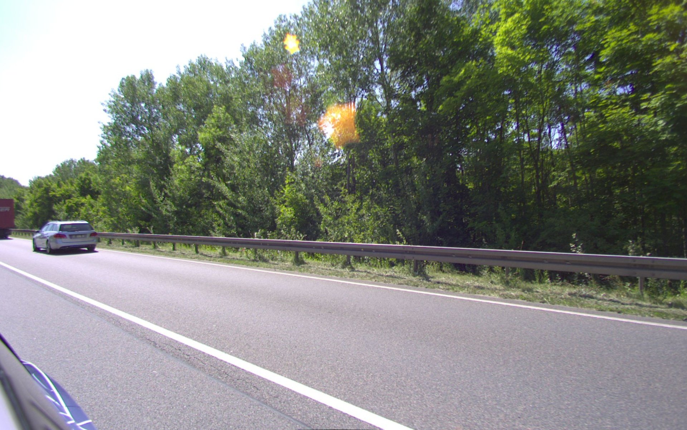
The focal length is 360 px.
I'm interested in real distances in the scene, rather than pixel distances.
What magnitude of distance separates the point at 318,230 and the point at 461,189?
5735 mm

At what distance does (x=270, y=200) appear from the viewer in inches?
753

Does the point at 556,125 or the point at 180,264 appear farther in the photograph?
the point at 556,125

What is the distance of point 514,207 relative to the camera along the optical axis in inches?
409

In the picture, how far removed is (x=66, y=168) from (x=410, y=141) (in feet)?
248

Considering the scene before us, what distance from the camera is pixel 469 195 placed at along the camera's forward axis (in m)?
12.2

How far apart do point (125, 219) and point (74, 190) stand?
26.2 meters

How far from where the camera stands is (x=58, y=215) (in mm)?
40483

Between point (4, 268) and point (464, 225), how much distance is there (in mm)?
15573

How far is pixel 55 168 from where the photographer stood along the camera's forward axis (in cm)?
6623

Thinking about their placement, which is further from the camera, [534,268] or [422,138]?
[422,138]

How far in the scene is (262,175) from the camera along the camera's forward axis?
1840 centimetres

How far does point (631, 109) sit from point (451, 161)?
236 inches

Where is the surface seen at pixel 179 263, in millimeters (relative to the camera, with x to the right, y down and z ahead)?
(-5524, 1678, 12427)

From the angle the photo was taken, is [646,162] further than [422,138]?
No

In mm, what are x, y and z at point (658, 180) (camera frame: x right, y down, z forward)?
(7279, -736, 8111)

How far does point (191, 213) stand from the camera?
68.9 ft

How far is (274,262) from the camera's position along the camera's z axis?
440 inches

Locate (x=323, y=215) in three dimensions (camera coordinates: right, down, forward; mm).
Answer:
(-661, 77, 16600)

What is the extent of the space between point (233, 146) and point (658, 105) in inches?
717

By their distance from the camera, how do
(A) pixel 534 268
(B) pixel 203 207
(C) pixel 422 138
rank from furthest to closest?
(B) pixel 203 207
(C) pixel 422 138
(A) pixel 534 268

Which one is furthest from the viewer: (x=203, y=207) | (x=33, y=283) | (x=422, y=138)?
(x=203, y=207)

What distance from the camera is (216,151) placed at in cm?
2069
